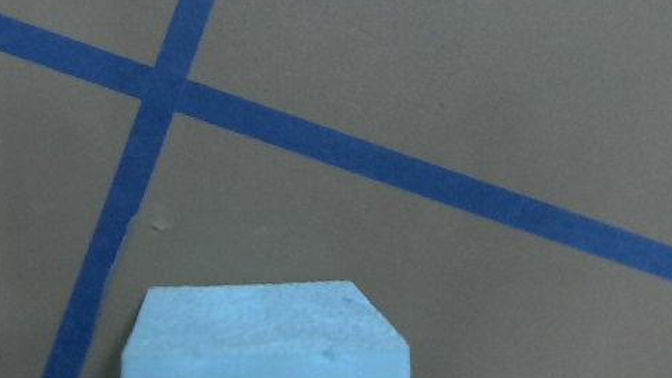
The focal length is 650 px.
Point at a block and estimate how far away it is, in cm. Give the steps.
Position in the image: (299, 358)
Opposite edges: (123, 359), (409, 359)
Span in the image = 409 - 123 = 286 px
Physical span ≈ 5.8 cm
Depth = focal length · physical span / span in the image = 650 · 5.8 / 286 = 13.2 cm
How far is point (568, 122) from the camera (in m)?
0.196
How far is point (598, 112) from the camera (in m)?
0.197
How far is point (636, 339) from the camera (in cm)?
19.7
